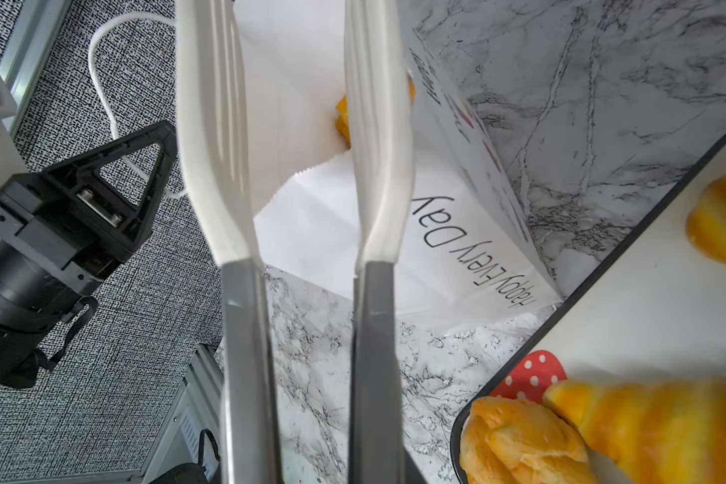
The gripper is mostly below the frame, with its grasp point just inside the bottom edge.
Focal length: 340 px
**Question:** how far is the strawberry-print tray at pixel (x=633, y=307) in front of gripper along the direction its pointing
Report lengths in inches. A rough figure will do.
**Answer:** 6 in from the fingertips.

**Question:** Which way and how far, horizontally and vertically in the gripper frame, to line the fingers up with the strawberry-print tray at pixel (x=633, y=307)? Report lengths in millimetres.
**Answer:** You'd move 231 mm right and 57 mm down.

